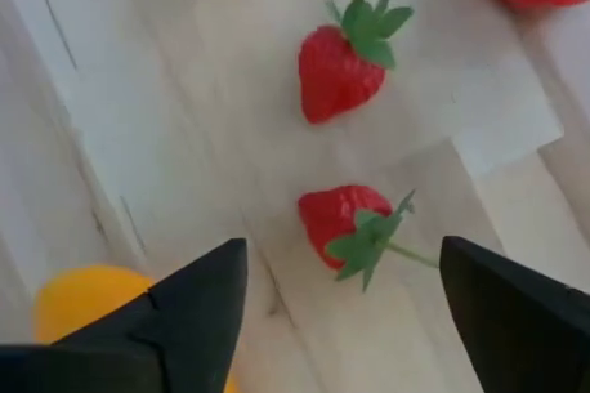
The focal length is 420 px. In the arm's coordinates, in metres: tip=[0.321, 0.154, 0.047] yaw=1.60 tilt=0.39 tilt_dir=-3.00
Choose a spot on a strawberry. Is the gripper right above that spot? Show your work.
Strawberry: at (349, 231)
Spot straight below the gripper: (350, 246)
Error right in the picture: about -0.001 m
Error up in the picture: about 0.005 m
Picture right, in the arm's axes = (cos(yaw), sin(yaw)) = (cos(1.60), sin(1.60)) = (-0.029, 1.000)
Picture up, in the arm's axes = (-sin(yaw), cos(yaw)) = (-1.000, -0.029)
Move = error right * picture right + error up * picture up = -0.001 * (-0.029, 1.000) + 0.005 * (-1.000, -0.029) = (-0.005, -0.001) m
Target = tip + move = (0.321, 0.154) + (-0.005, -0.001) = (0.316, 0.153) m
Distance to move = sqrt((-0.005)^2 + (-0.001)^2) = 0.005 m
Lined up (within 0.02 m)? 0.005 < 0.02, so yes
